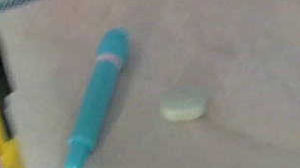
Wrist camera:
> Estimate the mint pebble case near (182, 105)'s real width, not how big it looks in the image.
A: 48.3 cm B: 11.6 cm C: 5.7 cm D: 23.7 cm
C
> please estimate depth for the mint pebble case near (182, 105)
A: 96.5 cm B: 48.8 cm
B
